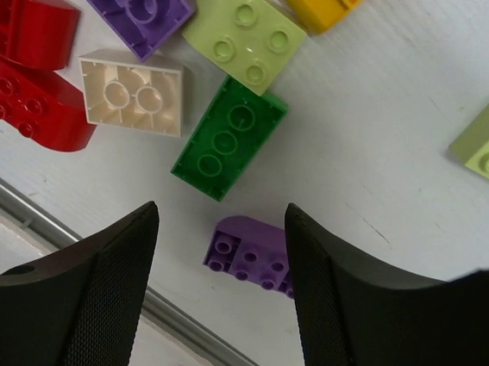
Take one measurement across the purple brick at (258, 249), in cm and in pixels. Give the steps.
Real size ≈ 3.4 cm
Edges: (248, 280), (268, 224)
Size in the image = √((268 − 248)² + (280 − 224)²) = 59 px
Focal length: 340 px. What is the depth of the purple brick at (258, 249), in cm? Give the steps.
Depth = focal length × real size / size in the image = 340 × 3.4 / 59 = 19.6 cm
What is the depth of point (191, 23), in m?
0.137
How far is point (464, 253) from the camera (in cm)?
18.6
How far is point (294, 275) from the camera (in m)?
0.124
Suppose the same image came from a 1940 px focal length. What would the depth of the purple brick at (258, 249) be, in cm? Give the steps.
Depth = focal length × real size / size in the image = 1940 × 3.4 / 59 = 111.8 cm
